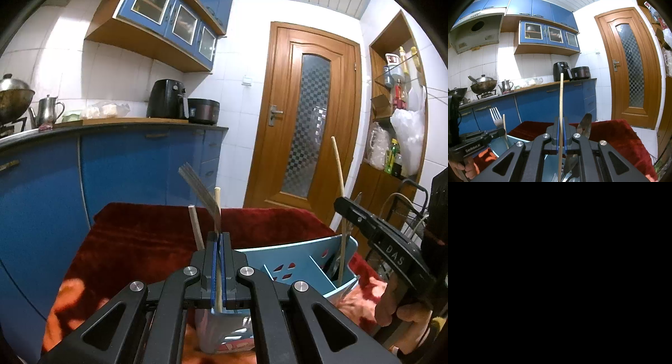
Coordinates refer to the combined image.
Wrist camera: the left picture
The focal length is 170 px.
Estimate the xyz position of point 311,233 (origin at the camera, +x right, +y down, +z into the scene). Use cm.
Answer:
(22.1, 10.2, 36.9)

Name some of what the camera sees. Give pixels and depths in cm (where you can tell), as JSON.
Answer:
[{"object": "wooden door", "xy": [308, 117], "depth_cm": 119.3}, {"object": "light-blue utensil holder", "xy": [305, 249], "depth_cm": 16.2}, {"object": "red patterned cloth", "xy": [145, 240], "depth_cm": 27.9}, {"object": "cluttered shelf", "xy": [397, 117]}, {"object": "metal fork", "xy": [196, 181]}]

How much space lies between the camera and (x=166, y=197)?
90.4cm

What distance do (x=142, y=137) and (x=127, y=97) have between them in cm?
63.7

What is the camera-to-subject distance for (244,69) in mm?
1222

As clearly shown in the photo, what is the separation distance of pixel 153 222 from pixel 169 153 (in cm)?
56.9

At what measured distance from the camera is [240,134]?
1.43 metres

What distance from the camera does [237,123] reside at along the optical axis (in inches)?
55.35

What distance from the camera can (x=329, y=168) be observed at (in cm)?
124.1

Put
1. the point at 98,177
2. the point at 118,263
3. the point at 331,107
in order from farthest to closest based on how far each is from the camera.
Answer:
the point at 331,107
the point at 98,177
the point at 118,263

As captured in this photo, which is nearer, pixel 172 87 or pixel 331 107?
pixel 172 87

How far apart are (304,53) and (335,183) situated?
117.0 cm

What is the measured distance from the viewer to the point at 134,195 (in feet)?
2.19

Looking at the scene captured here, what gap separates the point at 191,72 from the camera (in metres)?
1.37

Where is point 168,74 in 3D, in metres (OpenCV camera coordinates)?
(-0.451, -1.025, 1.208)

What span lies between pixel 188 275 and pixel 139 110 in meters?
1.35

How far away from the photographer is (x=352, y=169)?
115.0 cm

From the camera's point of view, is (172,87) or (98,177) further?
(172,87)
